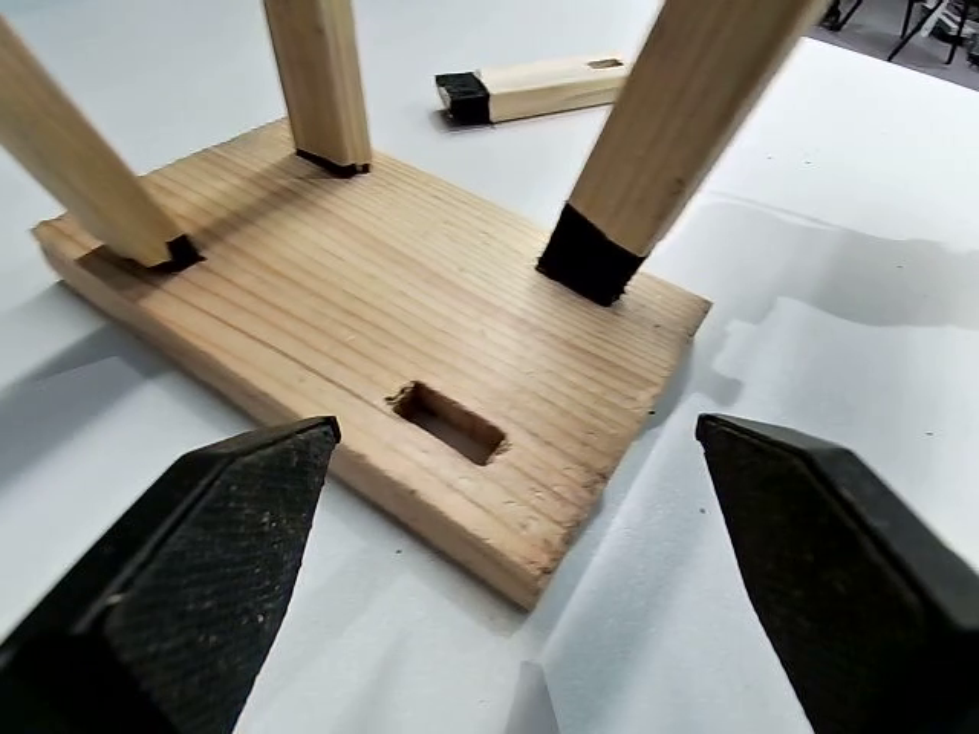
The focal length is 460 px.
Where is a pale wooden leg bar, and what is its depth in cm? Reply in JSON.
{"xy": [712, 54], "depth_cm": 13.0}
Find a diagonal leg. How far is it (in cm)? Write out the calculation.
Position in the image: (46, 133)
Endpoints: (42, 185), (100, 137)
Size in the image = sqrt((100 - 42)**2 + (185 - 137)**2) = 75 px
Physical size ~ 2.3 cm
Distance from the camera = focal length * physical size / size in the image = 460 * 2.3 / 75 = 14.1 cm
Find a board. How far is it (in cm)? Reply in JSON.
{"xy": [378, 298], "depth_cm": 17.7}
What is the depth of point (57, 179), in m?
0.139
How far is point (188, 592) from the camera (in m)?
0.056
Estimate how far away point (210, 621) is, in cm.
5.9
